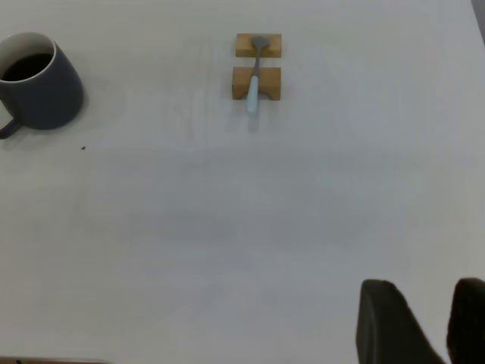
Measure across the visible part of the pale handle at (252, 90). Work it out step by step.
True size ≈ 4.8 cm
Edges: (251, 115), (253, 76)
Size in pixels = √((253 − 251)² + (115 − 76)²) = 39 px
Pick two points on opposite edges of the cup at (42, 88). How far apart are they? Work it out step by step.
True size ≈ 10.9 cm
Edges: (42, 35), (42, 129)
Size in pixels = 129 − 35 = 94 px
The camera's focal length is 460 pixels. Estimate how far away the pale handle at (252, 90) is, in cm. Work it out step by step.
Distance from the camera = focal length × true size / size in pixels = 460 × 4.8 / 39 = 56.6 cm
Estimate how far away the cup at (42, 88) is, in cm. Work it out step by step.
Distance from the camera = focal length × true size / size in pixels = 460 × 10.9 / 94 = 53.3 cm
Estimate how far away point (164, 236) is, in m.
0.500
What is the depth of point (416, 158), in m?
0.545
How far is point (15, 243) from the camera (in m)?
0.499
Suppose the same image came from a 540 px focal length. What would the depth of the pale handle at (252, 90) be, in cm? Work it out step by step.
Distance from the camera = focal length × true size / size in pixels = 540 × 4.8 / 39 = 66.5 cm
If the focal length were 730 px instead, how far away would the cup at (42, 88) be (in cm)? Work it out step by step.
Distance from the camera = focal length × true size / size in pixels = 730 × 10.9 / 94 = 84.6 cm
